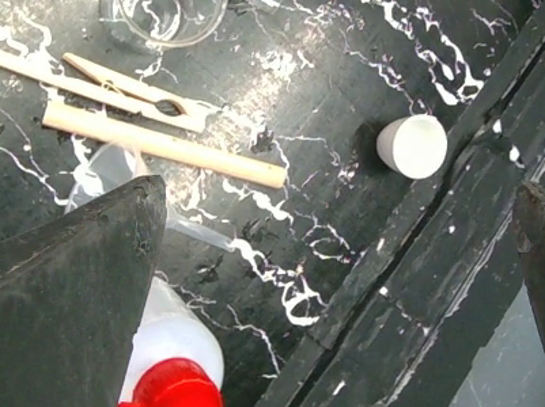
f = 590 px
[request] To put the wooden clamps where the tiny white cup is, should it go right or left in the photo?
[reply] right
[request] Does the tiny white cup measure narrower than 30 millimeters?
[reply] no
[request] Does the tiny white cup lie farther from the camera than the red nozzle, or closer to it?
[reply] farther
